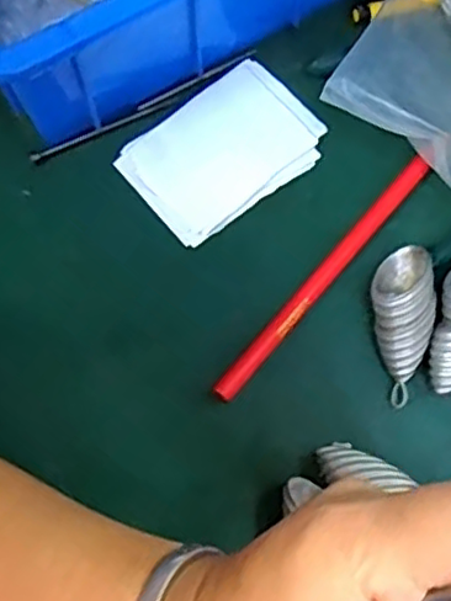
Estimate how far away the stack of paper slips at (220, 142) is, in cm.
35.0
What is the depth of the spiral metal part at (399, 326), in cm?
32.0
